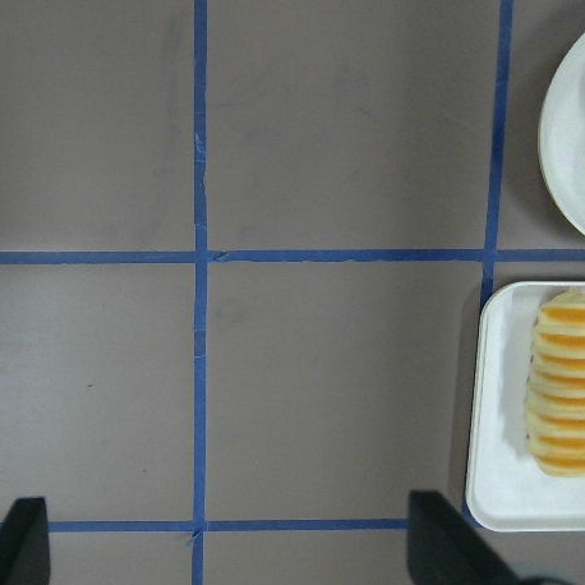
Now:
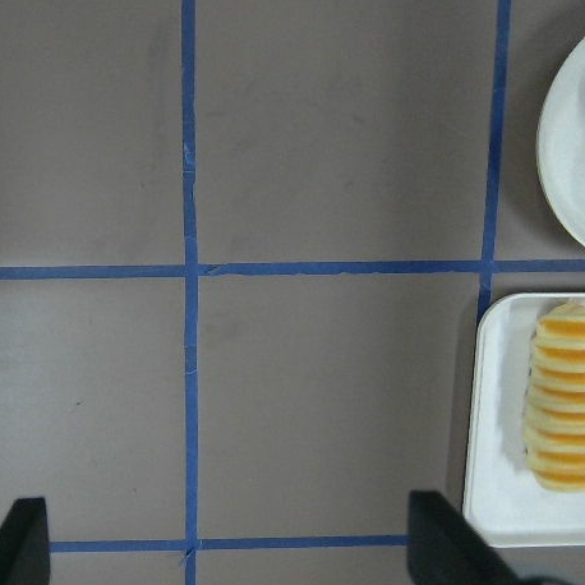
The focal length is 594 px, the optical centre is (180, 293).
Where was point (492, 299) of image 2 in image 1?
[494, 287]
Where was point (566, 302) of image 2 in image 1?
[567, 290]
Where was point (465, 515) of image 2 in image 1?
[468, 501]
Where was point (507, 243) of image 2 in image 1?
[510, 232]
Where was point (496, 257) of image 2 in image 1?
[498, 246]
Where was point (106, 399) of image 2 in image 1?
[117, 381]
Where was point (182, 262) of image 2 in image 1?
[192, 248]
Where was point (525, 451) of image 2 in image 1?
[527, 437]
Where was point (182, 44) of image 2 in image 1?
[194, 36]
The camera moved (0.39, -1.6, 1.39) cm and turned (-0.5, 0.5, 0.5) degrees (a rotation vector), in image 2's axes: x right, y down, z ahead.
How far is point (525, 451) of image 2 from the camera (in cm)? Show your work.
Match in image 1: (527, 437)
Lens distortion: small
Without the rotation = (527, 437) rotated by (0.5, -0.5, -0.5) degrees = (521, 428)
Disparity in y = 428 − 451 = -23 px
Pixels from centre = 428 − 293 = 135 px
Depth = (focal length × move down − pixels from centre × move ahead) / disparity = (594 × (-1.6) − 135 × 1.39) / (-23) = (-950.4 − 187.65) / (-23) = -1138.05 / (-23) = 49.5 cm
